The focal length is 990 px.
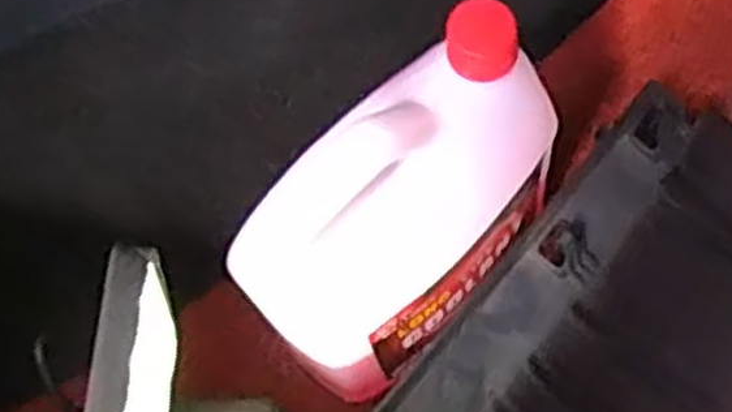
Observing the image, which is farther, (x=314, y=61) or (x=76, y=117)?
(x=314, y=61)

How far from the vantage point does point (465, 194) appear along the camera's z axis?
0.461 m

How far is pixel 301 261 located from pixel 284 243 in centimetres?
1.3

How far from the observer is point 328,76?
586mm

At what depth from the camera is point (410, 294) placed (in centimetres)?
46.1

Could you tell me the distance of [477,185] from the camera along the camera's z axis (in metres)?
0.463

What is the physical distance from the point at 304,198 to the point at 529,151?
0.115m

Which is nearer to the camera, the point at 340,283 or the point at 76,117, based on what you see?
the point at 340,283

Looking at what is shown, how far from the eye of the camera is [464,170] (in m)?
0.458

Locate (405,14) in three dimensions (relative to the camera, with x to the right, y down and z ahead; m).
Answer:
(0.024, -0.114, 0.604)

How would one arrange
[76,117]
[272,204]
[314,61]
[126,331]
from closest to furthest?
[126,331], [272,204], [76,117], [314,61]

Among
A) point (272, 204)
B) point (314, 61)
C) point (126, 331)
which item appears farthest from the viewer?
point (314, 61)

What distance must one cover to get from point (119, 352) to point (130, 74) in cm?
18.3

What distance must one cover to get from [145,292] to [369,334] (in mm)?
120

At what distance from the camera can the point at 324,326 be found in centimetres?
46.5

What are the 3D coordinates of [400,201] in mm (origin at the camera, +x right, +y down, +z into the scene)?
(16, -2, 446)

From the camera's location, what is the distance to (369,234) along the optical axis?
1.454ft

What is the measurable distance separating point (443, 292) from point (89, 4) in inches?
8.53

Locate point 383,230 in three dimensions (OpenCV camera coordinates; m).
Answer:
(0.008, 0.011, 0.446)

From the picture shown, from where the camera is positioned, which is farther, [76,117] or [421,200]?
[76,117]

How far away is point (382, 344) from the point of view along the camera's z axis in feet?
1.622

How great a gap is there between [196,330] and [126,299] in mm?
228

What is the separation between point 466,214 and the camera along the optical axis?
464mm
